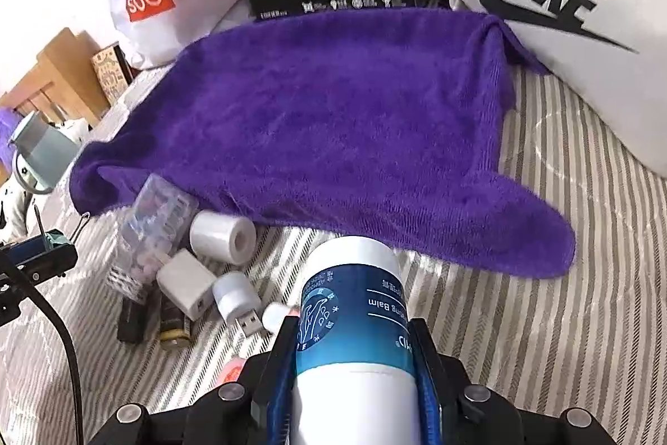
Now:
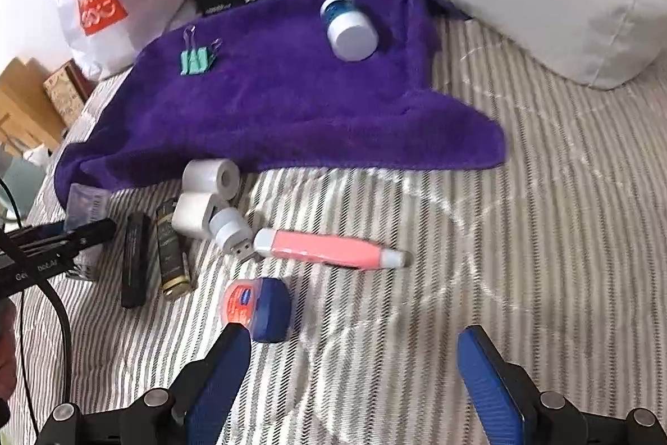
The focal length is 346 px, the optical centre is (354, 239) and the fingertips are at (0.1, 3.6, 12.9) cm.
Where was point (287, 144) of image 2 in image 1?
[320, 209]
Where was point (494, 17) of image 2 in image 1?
[581, 81]
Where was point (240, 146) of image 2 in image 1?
[265, 195]
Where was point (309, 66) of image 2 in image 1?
[360, 103]
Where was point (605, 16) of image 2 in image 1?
out of view
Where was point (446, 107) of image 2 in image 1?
[514, 200]
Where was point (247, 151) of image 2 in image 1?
[272, 206]
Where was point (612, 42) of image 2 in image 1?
out of view
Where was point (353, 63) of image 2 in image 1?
[411, 110]
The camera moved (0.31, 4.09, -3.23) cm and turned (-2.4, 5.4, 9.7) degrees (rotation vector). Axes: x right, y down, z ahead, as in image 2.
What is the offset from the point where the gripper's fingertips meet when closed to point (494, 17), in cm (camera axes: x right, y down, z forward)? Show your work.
In image 1: (581, 81)
Lens distortion: too large to triangulate
Depth: about 22.4 cm
Right of the camera: about 11.4 cm
Down from the camera: about -18.2 cm
From the fingertips = (right, down, depth) - fingertips = (11.4, -18.2, 22.4) - (0.1, 3.6, 12.9) = (11.3, -21.8, 9.5) cm
Between the fingers? no
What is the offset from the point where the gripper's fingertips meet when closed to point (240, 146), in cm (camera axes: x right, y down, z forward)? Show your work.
In image 1: (265, 195)
Lens distortion: too large to triangulate
Depth: about 21.1 cm
Right of the camera: about -7.4 cm
Down from the camera: about -6.0 cm
From the fingertips = (right, down, depth) - fingertips = (-7.4, -6.0, 21.1) - (0.1, 3.6, 12.9) = (-7.5, -9.6, 8.2) cm
Between the fingers? no
